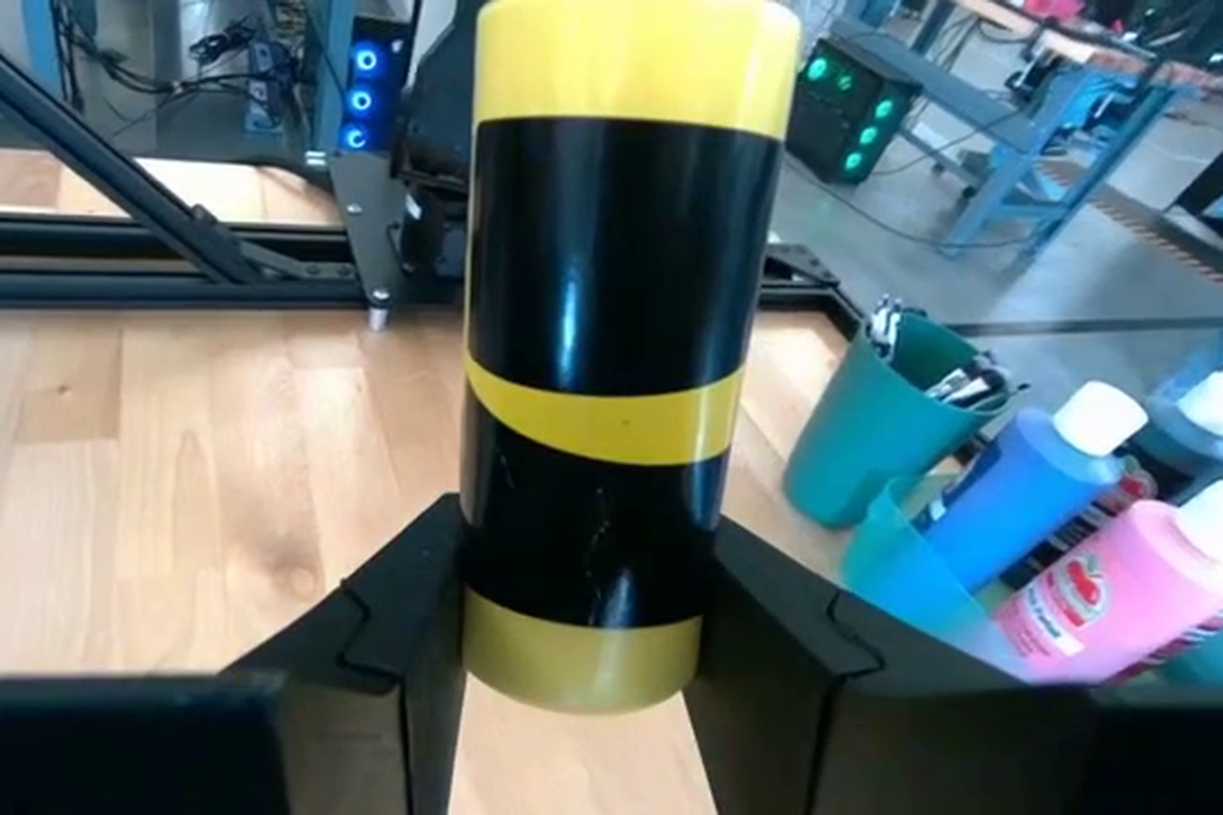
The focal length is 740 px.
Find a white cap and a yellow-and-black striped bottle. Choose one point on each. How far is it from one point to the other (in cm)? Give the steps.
White cap: at (1099, 417), depth ~ 32.9 cm
Yellow-and-black striped bottle: at (630, 105), depth ~ 6.8 cm
Offset in the image plane ~ 26.0 cm
Depth offset = 32.9 - 6.8 = 26.1 cm
Total distance = sqrt(offset in the image plane**2 + depth offset**2) = sqrt(26.0**2 + 26.1**2) = 36.8 cm
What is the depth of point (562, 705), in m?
0.09
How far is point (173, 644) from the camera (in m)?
0.31
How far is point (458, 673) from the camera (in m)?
0.09
